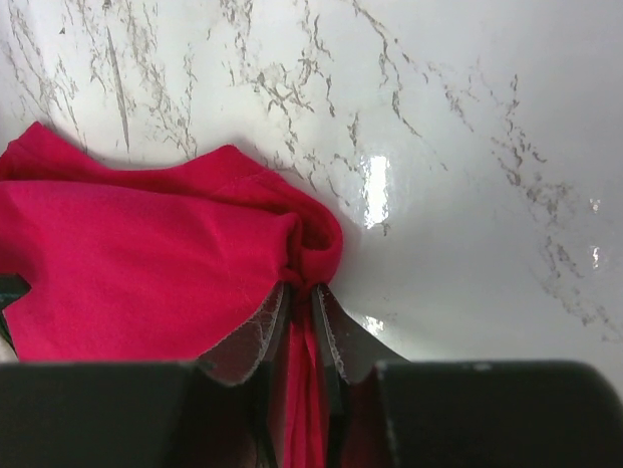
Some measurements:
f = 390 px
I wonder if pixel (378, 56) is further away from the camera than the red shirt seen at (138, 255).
no
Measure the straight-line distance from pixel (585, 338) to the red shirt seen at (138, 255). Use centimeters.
17.5 centimeters
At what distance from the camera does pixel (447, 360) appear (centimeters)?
13.4 centimeters
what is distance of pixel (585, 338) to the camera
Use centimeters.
11.1 centimeters
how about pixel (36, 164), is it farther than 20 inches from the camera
no
